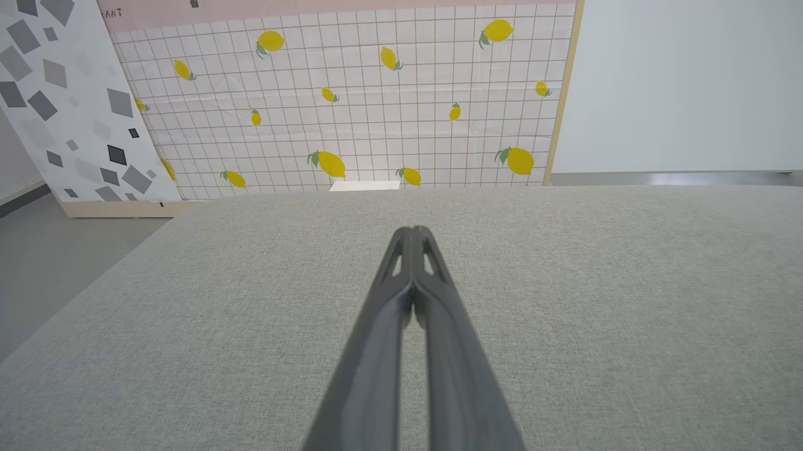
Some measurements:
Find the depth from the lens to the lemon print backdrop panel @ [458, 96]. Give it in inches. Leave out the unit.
34.1

